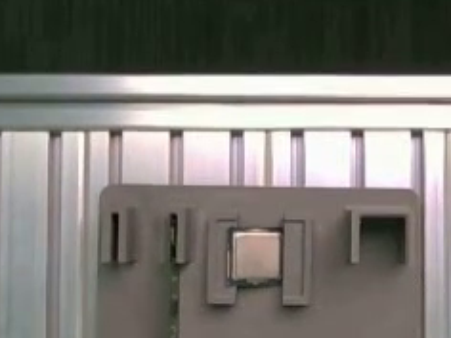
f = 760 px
the small silver chip at (253, 247) how wide
Tell me briefly.
Answer: In reality, the small silver chip at (253, 247) is 31 millimetres wide.
Checking: how far is the small silver chip at (253, 247) from my camera right now? Tell me briefly.
Answer: In this image, the depth of the small silver chip at (253, 247) is roughly 477 millimetres.
